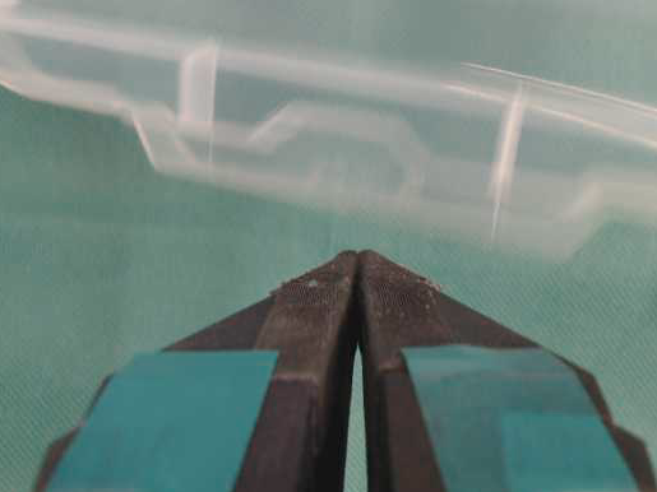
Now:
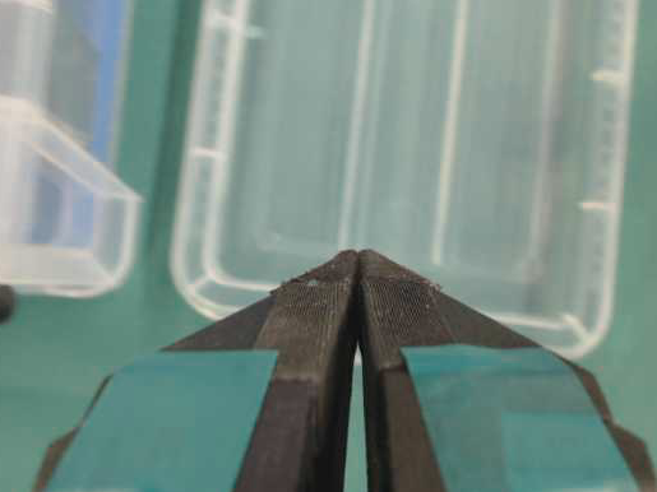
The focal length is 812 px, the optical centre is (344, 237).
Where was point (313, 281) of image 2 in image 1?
on the gripper
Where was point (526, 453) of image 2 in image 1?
on the gripper
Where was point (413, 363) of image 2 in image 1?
moved
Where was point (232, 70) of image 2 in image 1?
out of view
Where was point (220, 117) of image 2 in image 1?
out of view
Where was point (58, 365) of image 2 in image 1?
out of view
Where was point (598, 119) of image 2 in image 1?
out of view
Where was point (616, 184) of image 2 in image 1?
out of view
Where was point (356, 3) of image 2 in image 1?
out of view
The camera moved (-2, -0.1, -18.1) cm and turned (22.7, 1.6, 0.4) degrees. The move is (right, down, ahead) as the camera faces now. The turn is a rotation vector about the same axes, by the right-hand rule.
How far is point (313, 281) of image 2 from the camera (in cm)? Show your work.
Same point in image 1: it moves with the camera, so can't triangulate
Depth by eye ≈ 12.4 cm
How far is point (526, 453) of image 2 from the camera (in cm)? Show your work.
Same point in image 1: it moves with the camera, so can't triangulate
Depth by eye ≈ 7.0 cm
